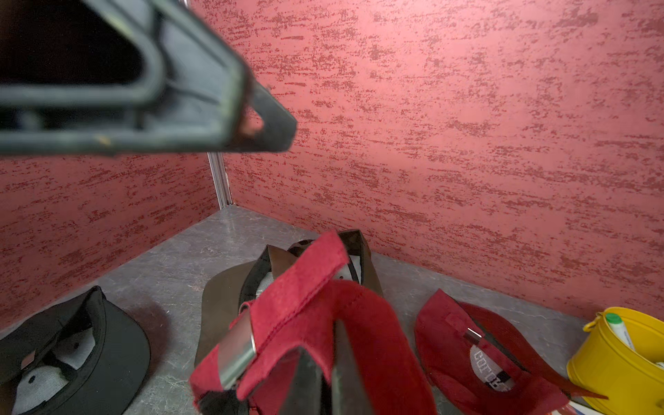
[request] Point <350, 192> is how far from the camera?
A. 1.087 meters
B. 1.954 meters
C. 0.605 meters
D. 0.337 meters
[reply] C. 0.605 meters
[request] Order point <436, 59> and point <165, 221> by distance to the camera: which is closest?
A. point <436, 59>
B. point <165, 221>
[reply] A. point <436, 59>
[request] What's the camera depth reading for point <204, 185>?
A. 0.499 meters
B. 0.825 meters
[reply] B. 0.825 meters
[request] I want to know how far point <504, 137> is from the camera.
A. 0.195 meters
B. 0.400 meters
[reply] B. 0.400 meters
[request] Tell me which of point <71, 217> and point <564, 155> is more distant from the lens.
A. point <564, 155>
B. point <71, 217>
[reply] B. point <71, 217>
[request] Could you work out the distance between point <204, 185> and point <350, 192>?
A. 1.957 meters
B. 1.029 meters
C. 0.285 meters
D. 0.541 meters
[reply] D. 0.541 meters
